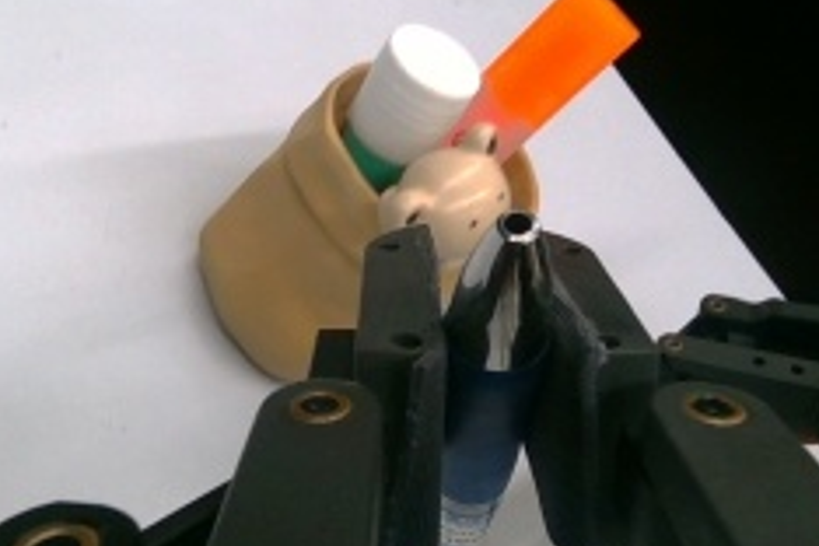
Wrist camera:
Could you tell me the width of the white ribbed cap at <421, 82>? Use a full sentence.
To grasp the white ribbed cap at <421, 82>, the gripper must open about 24 mm.
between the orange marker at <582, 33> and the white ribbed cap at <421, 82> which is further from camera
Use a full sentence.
Comparing the white ribbed cap at <421, 82> and the orange marker at <582, 33>, the more distant object is the orange marker.
